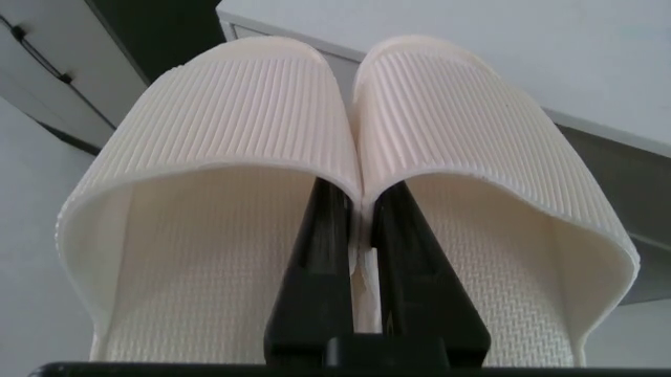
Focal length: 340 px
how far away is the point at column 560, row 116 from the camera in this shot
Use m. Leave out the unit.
0.274
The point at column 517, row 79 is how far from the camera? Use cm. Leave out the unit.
29.3
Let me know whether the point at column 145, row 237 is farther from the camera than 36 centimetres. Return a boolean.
false
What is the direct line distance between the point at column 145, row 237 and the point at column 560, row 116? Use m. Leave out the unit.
0.307
